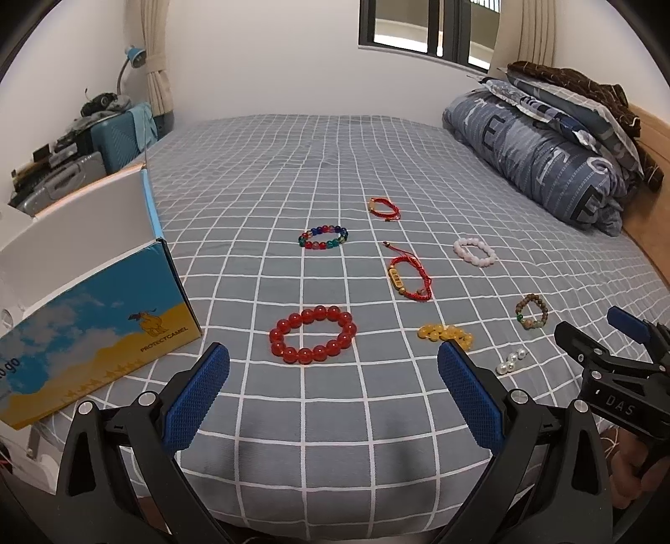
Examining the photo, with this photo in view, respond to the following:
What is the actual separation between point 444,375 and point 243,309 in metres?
0.210

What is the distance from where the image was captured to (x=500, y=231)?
0.418m

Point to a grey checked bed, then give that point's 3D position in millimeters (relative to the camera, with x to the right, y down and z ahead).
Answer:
(293,418), at (-30, 108, 171)

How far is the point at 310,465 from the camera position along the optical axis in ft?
0.472

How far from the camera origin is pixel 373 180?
1.890 feet

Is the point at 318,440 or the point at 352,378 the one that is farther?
the point at 352,378

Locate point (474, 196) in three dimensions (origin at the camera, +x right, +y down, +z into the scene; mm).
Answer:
(361, -202, 566)

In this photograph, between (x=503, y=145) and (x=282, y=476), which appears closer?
(x=282, y=476)

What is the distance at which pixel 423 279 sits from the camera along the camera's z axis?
297mm

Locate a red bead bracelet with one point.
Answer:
(313, 334)

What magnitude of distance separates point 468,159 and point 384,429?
1.027 m

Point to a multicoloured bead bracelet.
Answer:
(323, 237)

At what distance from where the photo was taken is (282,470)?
0.140 meters

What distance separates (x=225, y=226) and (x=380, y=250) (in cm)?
23.8

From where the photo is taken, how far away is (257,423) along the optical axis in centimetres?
16.5

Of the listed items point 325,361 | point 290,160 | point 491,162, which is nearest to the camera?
point 325,361

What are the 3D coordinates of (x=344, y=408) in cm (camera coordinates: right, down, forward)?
(0.8, 10.2, 17.9)

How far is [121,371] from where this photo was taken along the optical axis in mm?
172

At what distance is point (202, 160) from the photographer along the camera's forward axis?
2.319 feet

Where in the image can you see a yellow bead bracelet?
(445, 333)

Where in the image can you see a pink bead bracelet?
[475,250]

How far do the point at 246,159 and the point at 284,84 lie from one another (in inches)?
23.75
